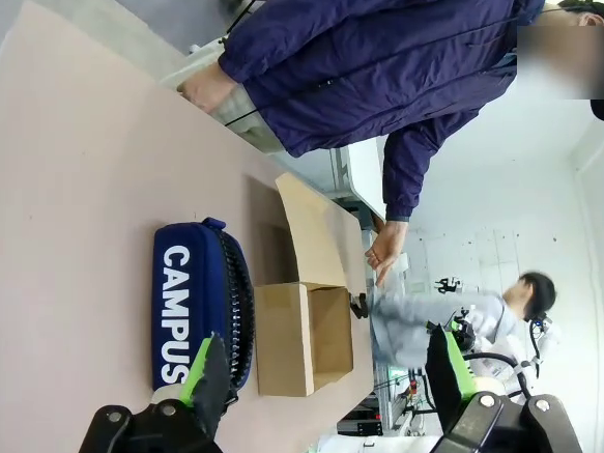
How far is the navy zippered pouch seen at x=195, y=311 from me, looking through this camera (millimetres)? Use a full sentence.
The estimated depth of the navy zippered pouch seen at x=195, y=311 from the camera is 384 millimetres.
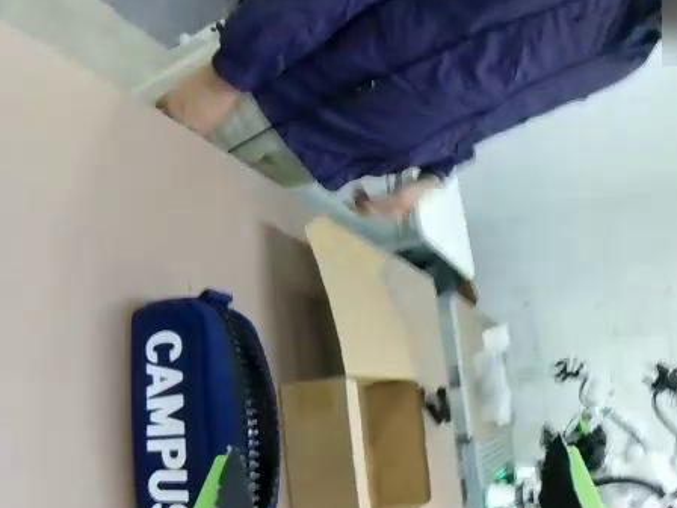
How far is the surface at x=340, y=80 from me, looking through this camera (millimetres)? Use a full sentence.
The estimated depth of the surface at x=340, y=80 from the camera is 693 millimetres.
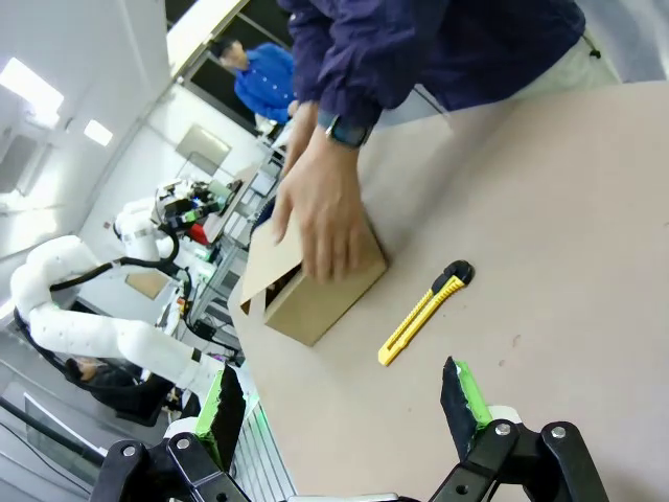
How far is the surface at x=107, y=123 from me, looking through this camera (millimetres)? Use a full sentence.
The estimated depth of the surface at x=107, y=123 from the camera is 3797 millimetres.
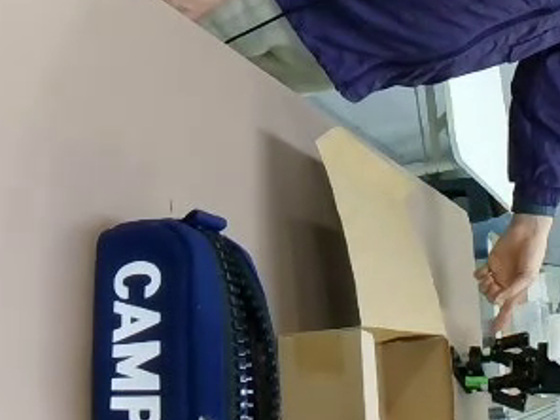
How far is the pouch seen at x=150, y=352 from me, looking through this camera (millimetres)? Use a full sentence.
The estimated depth of the pouch seen at x=150, y=352 from the camera is 405 millimetres.
